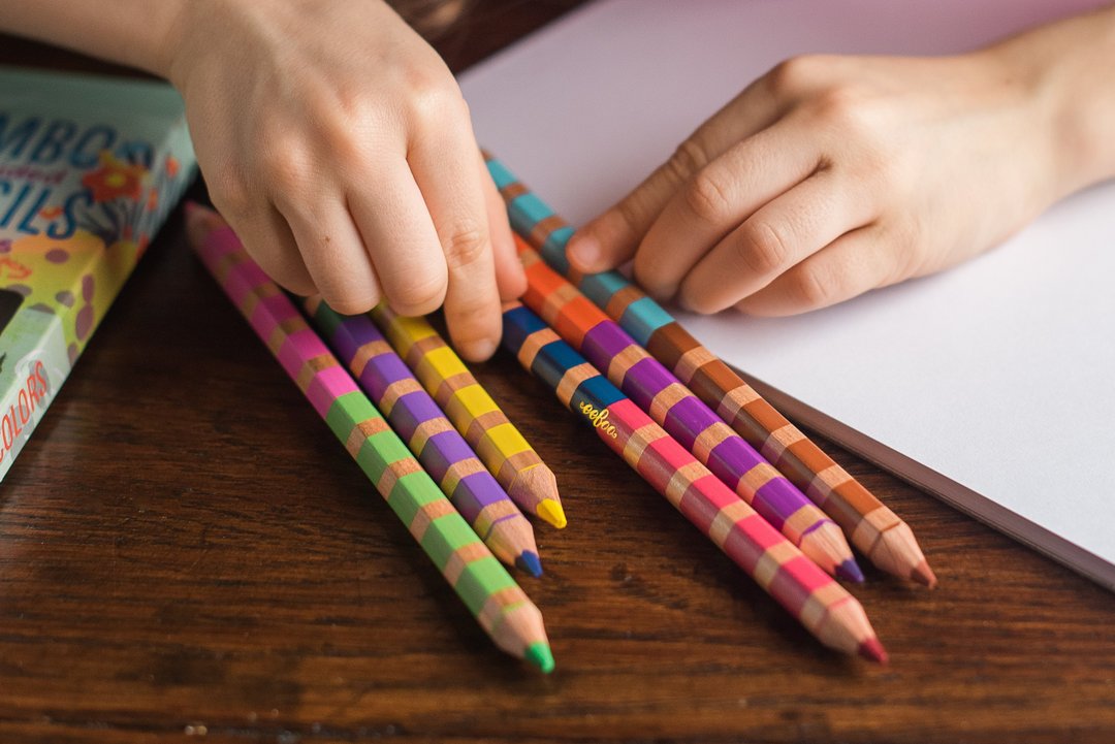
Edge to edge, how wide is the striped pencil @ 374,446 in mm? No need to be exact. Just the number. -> 10
